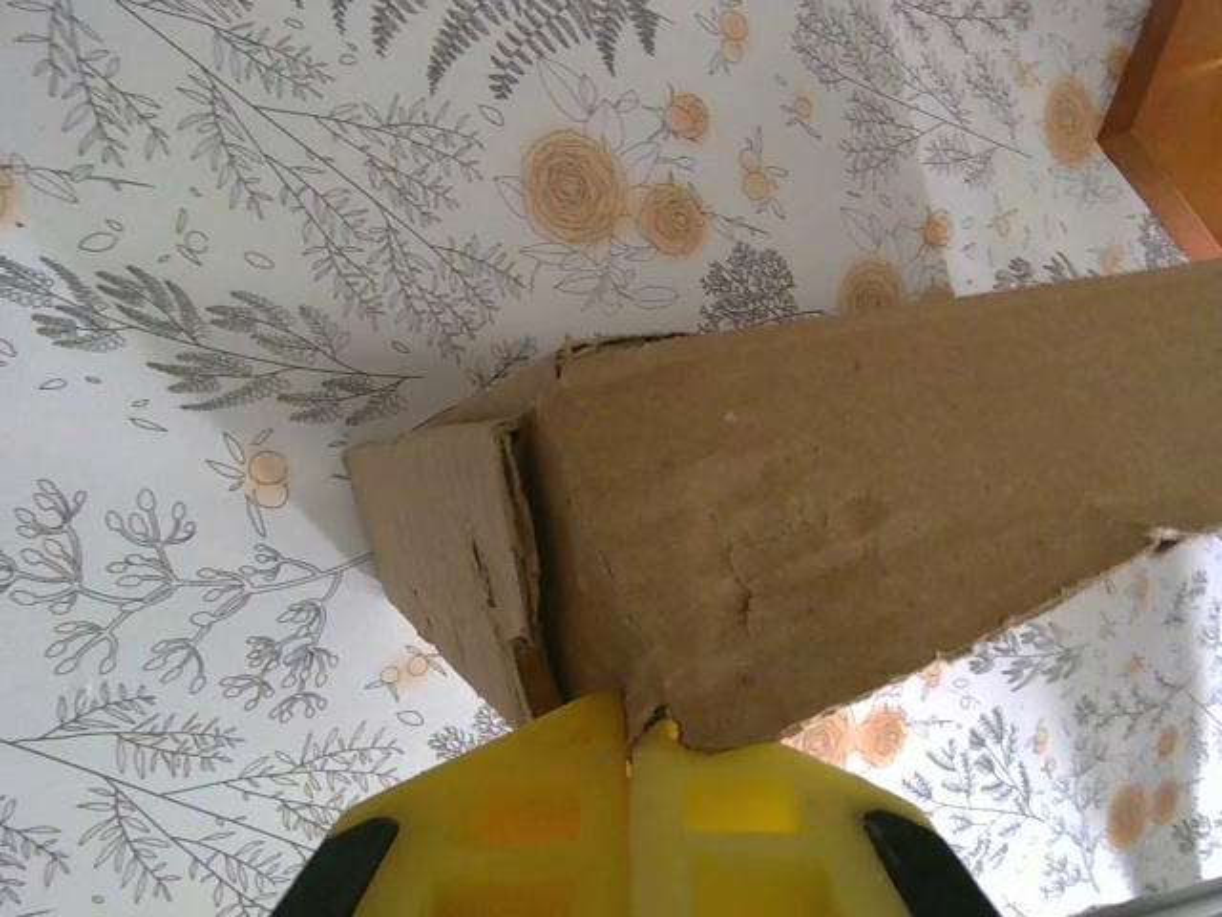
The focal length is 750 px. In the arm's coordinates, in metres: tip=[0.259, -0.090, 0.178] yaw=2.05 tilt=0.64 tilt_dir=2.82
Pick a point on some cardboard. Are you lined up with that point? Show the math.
Cardboard: pixel (736, 530)
Where the gripper would land, going straight down: (551, 676)
Error right in the picture: about 0.015 m
Error up in the picture: about 0.025 m
Picture right, in the arm's axes = (cos(yaw), sin(yaw)) = (cos(2.05), sin(2.05)) = (-0.461, 0.887)
Picture up, in the arm's axes = (-sin(yaw), cos(yaw)) = (-0.887, -0.461)
Move = error right * picture right + error up * picture up = 0.015 * (-0.461, 0.887) + 0.025 * (-0.887, -0.461) = (-0.029, 0.002) m
Target = tip + move = (0.259, -0.090) + (-0.029, 0.002) = (0.230, -0.088) m
Distance to move = sqrt((-0.029)^2 + 0.002^2) = 0.029 m
Lined up (within 0.02 m)? 0.029 >= 0.02, so no
